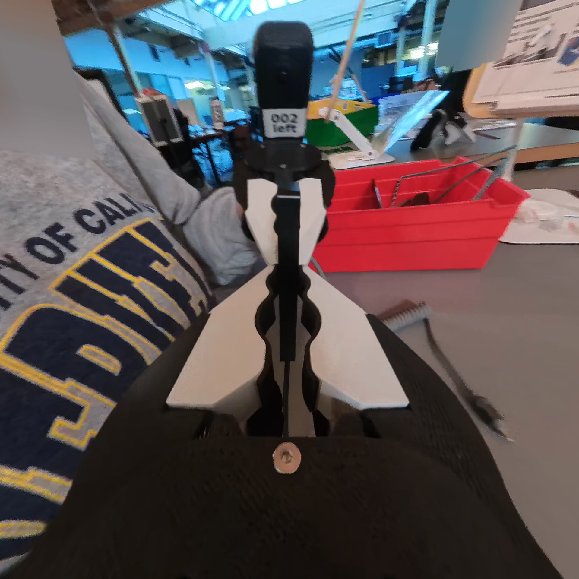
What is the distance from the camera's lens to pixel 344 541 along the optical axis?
4.0 centimetres

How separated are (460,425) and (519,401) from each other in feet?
0.696

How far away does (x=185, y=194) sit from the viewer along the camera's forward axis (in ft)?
1.116

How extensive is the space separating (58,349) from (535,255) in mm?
533

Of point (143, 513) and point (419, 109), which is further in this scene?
point (419, 109)

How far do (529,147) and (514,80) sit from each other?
0.969ft

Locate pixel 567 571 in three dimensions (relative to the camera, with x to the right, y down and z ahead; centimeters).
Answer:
(15.1, 15.3, 13.2)

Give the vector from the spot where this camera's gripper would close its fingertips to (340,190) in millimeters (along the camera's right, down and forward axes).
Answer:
(101, -183, 326)

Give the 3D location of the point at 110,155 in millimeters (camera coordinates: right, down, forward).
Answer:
(-188, -141, 256)

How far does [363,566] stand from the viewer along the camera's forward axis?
3.8 cm

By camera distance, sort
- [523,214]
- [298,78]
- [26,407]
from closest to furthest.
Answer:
[26,407]
[298,78]
[523,214]

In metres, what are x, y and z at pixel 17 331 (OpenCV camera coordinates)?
(-0.159, 0.024, 0.142)

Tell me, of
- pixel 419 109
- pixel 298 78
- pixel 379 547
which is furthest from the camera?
pixel 419 109

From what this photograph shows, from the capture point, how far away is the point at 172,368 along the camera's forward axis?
7.4 centimetres

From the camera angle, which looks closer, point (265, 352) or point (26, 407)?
point (265, 352)

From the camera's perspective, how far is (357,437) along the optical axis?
0.056 m

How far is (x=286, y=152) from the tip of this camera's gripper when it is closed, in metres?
0.140

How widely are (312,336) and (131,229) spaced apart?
0.209 metres

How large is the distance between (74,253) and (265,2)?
294.34 inches

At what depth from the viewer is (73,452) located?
15.1cm

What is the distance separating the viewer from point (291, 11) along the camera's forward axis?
4.899 m

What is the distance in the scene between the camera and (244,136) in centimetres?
408.9

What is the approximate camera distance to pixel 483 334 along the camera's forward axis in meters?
0.255

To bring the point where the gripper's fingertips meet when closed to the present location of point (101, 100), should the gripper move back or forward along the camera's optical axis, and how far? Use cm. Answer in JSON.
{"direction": "forward", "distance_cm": 11.9}

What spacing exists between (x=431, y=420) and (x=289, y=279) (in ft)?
0.288

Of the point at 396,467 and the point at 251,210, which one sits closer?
the point at 396,467

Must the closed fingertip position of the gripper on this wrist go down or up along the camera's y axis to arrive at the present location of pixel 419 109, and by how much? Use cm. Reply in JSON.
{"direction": "up", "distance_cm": 48.4}
